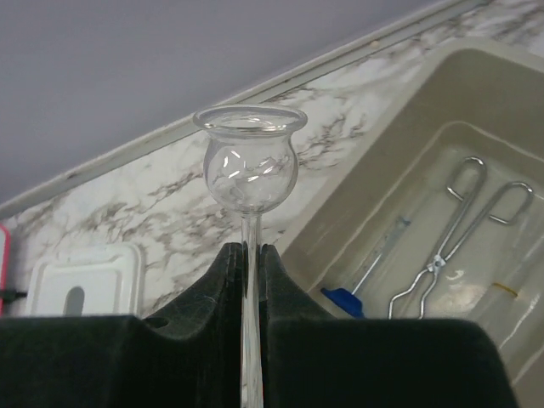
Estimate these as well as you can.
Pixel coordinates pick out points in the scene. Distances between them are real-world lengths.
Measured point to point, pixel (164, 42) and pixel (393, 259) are 377 mm apart.
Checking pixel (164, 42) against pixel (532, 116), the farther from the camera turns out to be pixel (164, 42).
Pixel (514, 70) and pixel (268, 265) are 278 mm apart.
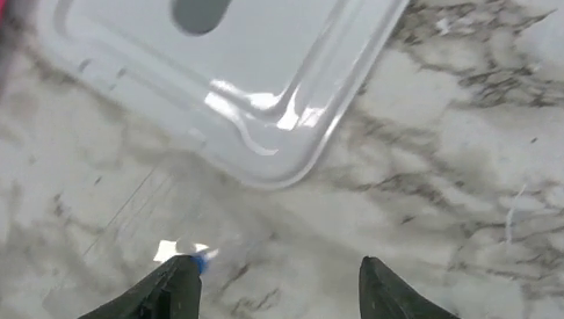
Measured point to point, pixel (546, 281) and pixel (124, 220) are 264 mm apart.
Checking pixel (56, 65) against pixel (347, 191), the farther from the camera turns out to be pixel (56, 65).
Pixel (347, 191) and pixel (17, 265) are 245 mm apart.
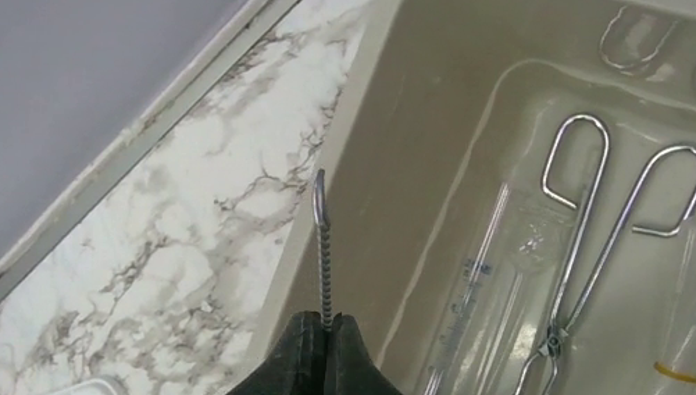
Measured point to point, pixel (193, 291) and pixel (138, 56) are 190 mm apart.
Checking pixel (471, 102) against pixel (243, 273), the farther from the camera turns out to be pixel (243, 273).
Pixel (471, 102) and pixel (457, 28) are 53 mm apart.
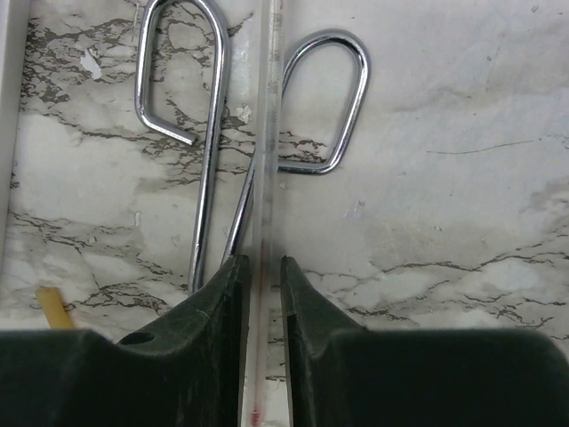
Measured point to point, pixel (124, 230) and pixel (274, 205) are 61 mm apart.
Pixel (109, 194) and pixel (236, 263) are 59 mm apart.
